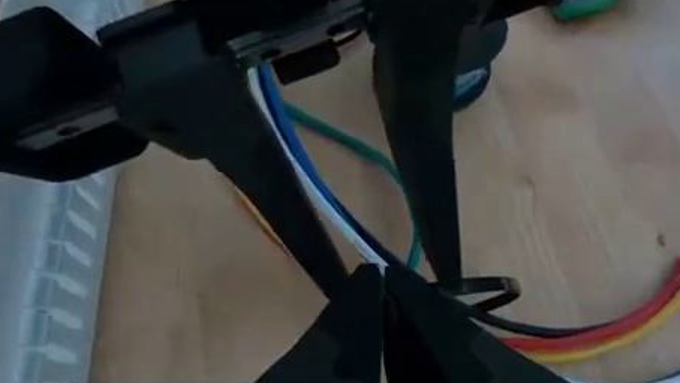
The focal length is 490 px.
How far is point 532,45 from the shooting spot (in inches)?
11.88

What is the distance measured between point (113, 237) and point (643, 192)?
27.9cm

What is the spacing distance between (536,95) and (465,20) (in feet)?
0.60

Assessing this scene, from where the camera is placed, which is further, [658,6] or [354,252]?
[658,6]

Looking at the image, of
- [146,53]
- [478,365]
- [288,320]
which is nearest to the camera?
[478,365]

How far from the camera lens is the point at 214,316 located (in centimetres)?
22.8

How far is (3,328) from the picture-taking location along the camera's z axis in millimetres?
218

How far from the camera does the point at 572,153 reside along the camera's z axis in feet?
0.88

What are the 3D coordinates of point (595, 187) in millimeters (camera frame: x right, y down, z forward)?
(136, -2, 259)

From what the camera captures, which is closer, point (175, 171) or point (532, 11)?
point (175, 171)

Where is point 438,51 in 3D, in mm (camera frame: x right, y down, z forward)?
(25, -36, 125)

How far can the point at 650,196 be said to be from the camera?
0.845ft

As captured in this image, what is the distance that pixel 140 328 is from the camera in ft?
0.74

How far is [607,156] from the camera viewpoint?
0.27 metres

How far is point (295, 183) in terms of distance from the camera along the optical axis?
12.8 cm

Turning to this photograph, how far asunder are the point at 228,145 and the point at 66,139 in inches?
2.02

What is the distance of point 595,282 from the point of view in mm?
237

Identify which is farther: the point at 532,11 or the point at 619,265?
the point at 532,11

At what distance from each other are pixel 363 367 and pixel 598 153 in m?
0.25

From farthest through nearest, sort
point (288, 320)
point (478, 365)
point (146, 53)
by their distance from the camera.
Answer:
point (288, 320), point (146, 53), point (478, 365)

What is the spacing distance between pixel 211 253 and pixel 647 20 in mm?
304

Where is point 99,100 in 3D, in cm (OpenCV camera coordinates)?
(-6.0, -2.3, 12.1)

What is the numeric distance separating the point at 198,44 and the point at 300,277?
5.69 inches
